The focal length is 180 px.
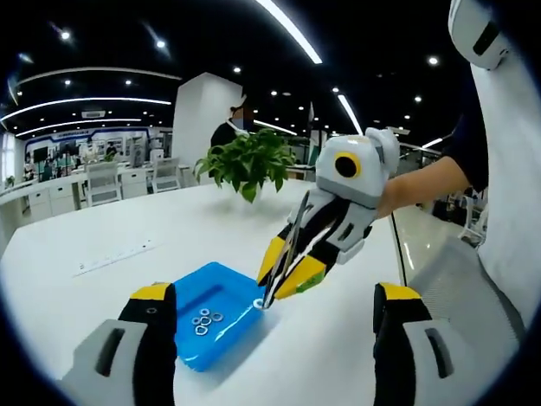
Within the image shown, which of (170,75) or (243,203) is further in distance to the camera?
(170,75)

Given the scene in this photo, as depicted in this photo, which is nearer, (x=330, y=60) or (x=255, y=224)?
(x=255, y=224)

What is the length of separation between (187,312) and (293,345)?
0.170 metres

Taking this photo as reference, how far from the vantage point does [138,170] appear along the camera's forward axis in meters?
2.043

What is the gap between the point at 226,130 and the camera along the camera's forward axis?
1.570m

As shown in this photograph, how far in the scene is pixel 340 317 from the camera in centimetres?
24.5

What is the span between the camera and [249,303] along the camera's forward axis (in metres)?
0.270

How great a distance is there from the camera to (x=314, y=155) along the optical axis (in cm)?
199.1

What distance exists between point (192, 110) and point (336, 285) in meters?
3.588

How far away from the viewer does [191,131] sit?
2973mm

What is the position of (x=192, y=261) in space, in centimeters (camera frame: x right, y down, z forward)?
(-18.0, 13.3, 37.9)

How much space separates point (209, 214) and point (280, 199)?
1.399 ft

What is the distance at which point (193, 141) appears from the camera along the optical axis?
2981 millimetres

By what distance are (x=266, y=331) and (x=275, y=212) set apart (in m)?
0.579

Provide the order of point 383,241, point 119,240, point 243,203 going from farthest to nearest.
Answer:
point 243,203, point 383,241, point 119,240

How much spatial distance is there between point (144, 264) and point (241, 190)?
0.431 m

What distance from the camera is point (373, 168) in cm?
14.9

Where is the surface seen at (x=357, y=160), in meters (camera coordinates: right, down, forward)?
(0.080, -0.039, 0.151)

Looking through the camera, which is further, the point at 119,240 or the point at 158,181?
the point at 158,181

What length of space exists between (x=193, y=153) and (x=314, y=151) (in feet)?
7.191

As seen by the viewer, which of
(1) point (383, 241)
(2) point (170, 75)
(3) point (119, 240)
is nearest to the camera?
(3) point (119, 240)

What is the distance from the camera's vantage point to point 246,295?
0.895ft

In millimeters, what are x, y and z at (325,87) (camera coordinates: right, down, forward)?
(1206, -2600, 3365)
